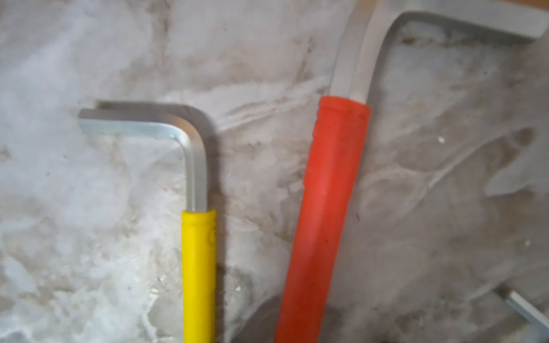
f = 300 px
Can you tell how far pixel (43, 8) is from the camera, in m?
0.10 m
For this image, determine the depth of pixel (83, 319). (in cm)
10 cm
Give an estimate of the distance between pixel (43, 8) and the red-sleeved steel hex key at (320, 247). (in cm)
10 cm
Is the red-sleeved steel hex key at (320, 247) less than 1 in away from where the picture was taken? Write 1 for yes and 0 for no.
0
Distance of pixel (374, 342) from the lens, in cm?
9 cm
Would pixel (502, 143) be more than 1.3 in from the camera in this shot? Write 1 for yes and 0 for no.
1
